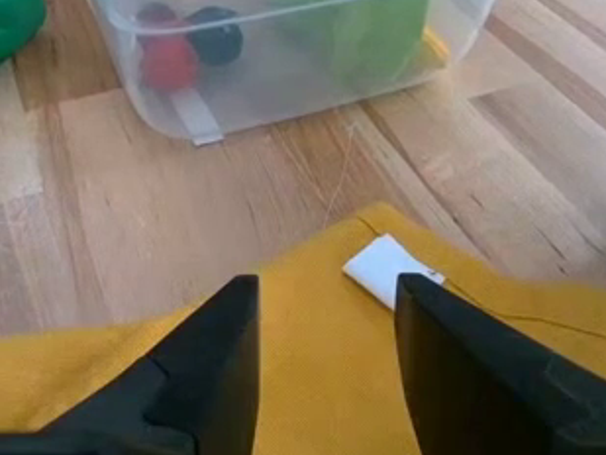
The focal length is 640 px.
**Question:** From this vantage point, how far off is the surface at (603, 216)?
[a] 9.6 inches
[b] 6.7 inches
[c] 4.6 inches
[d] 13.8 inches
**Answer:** [a] 9.6 inches

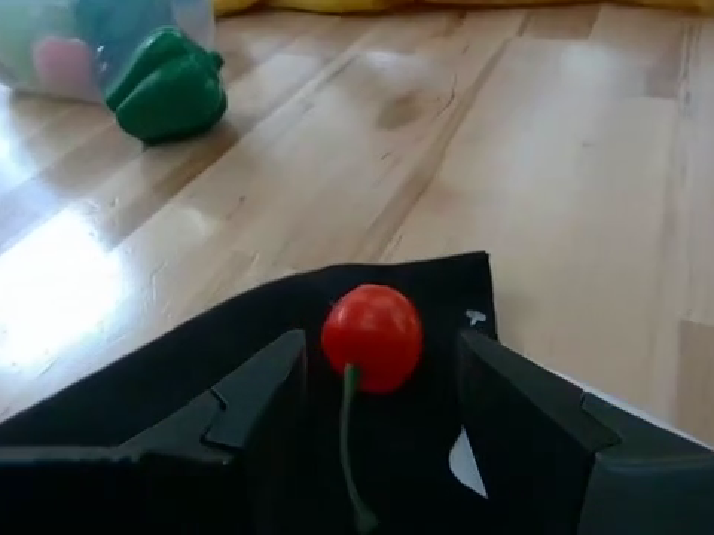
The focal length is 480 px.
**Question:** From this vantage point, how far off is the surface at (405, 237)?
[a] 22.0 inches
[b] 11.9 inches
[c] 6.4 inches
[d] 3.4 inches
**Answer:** [c] 6.4 inches

